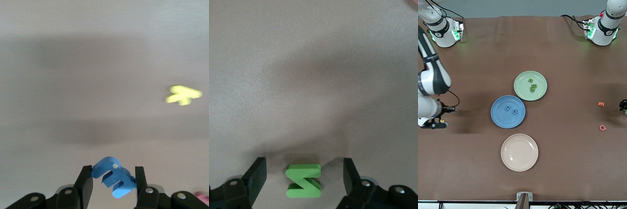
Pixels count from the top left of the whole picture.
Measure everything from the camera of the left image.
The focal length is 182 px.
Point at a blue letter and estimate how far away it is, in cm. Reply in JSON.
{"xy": [114, 176], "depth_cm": 15.3}
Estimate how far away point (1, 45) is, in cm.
19.7
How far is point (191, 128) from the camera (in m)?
0.243
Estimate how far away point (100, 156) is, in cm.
25.7
